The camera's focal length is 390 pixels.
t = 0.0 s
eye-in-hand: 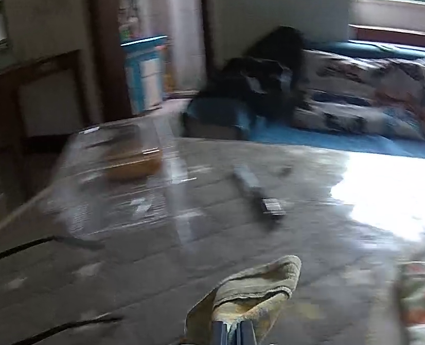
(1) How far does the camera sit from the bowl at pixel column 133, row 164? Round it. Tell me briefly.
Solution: Roughly 0.4 meters.
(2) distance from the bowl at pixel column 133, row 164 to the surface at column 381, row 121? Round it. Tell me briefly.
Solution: About 1.5 meters, straight-line.
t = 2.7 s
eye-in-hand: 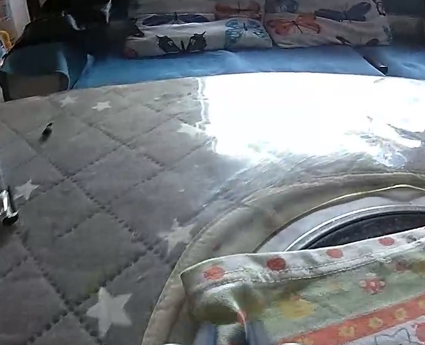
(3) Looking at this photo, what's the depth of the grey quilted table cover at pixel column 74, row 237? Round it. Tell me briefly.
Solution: Somewhere near 0.2 meters.
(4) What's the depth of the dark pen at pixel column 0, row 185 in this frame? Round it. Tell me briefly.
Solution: 0.3 meters, roughly.
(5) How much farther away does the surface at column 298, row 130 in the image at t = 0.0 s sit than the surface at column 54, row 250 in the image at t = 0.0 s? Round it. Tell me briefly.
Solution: Around 1.3 meters, I think.
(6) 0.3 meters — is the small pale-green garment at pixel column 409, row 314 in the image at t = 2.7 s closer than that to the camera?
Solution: yep
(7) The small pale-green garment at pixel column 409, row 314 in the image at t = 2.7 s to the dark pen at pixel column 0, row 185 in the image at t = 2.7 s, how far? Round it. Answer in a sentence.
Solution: I'd say 0.3 meters.
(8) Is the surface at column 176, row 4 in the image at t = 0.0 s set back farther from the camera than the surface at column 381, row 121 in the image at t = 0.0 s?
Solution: yep
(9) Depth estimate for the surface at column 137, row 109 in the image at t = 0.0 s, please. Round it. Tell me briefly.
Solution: About 3.4 meters.
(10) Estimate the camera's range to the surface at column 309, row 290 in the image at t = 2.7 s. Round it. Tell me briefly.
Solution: Looks like 0.2 meters.
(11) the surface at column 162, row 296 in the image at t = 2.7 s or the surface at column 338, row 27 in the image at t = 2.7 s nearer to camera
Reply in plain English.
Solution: Going with the surface at column 162, row 296 in the image at t = 2.7 s.
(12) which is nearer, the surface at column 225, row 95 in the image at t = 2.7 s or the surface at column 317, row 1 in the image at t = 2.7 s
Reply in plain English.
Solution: The surface at column 225, row 95 in the image at t = 2.7 s, I think.
